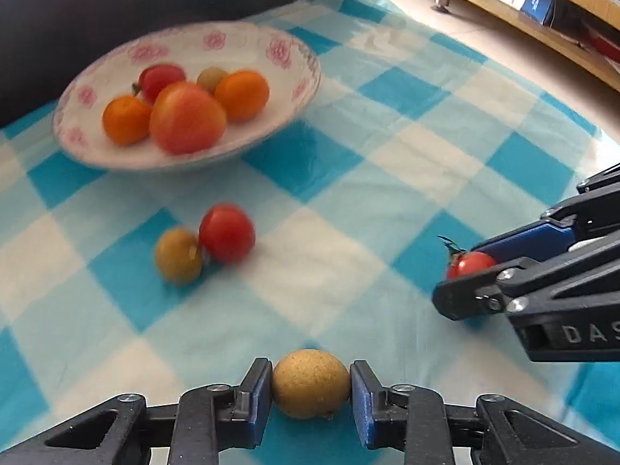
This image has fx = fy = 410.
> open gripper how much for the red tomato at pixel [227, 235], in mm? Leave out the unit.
29
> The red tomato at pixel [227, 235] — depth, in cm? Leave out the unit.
18.8
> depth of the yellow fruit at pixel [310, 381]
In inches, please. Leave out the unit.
5.4
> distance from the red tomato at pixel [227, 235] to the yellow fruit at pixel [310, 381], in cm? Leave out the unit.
8.4
